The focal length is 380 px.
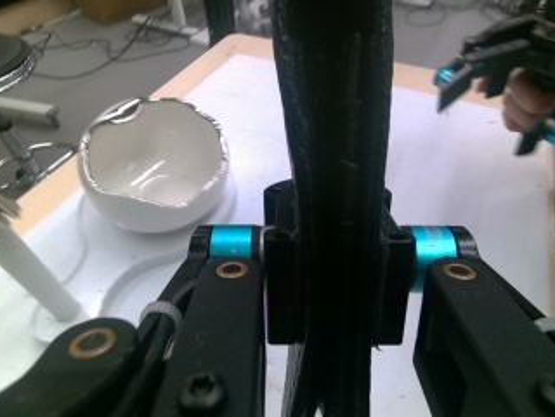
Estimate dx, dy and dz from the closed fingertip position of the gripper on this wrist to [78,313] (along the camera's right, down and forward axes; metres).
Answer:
(-0.184, 0.083, 0.212)

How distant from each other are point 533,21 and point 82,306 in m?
0.440

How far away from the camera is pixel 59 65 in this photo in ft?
6.192

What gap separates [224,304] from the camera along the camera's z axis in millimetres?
67

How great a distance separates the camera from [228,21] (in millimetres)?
1316

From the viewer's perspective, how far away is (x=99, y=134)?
1.105ft

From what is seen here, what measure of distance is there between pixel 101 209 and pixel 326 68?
312mm

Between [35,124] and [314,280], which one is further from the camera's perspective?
[35,124]

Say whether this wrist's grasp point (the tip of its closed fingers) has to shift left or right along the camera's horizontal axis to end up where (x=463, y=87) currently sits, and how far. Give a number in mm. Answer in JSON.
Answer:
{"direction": "right", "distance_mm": 139}

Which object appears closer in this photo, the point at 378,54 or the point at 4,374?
the point at 378,54

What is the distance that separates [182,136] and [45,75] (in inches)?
72.13

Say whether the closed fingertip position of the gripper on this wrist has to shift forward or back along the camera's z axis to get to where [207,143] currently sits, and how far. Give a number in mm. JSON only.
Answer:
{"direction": "forward", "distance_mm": 273}

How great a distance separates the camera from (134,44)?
2021 mm

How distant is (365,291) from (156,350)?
0.139ft

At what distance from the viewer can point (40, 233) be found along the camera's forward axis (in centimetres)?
39.7

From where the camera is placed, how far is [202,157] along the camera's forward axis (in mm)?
393

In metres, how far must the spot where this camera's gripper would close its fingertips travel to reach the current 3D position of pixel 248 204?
0.313

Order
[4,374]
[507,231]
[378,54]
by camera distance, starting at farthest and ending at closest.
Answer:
[507,231] > [4,374] > [378,54]

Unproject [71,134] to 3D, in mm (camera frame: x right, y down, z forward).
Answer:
(-809, -291, 1499)

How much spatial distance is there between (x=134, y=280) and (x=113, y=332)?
1.047 feet

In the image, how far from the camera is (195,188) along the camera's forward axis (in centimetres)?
39.6

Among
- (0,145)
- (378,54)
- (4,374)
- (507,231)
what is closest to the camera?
(378,54)

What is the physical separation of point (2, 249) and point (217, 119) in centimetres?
33.3

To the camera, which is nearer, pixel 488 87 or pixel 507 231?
pixel 488 87

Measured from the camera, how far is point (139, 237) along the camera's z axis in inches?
14.73

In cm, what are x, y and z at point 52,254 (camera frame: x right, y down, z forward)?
(-22.0, 4.5, 37.3)

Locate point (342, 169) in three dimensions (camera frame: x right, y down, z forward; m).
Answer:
(0.013, -0.007, 0.072)
